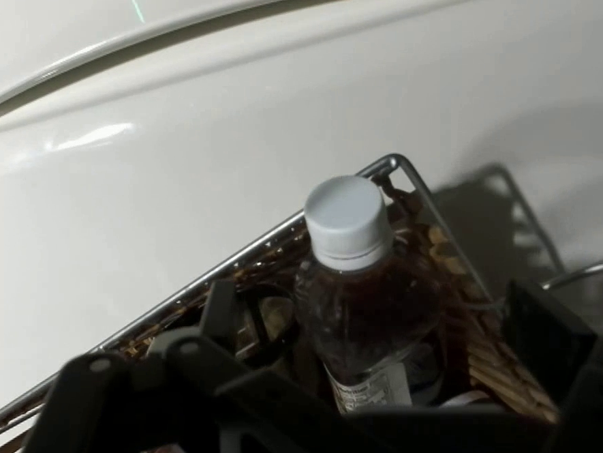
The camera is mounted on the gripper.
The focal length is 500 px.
Looking from the camera, how much further away is point (13, 74) than point (376, 220)? Answer in a sentence.
Answer: Seen from the camera, point (13, 74) lies further off than point (376, 220) by about 14.1 centimeters.
How far back from the lens is point (145, 199)? Answer in a sentence.
Answer: From the look of it, point (145, 199) is 32.8 centimeters from the camera.
the depth at point (485, 373)? Tell me briefly.
Answer: Along the camera's viewing axis, point (485, 373) is 26.9 centimeters out.
depth from camera for point (516, 99)
Answer in a sentence.
Answer: From the viewpoint of this photo, point (516, 99) is 29.7 centimeters away.
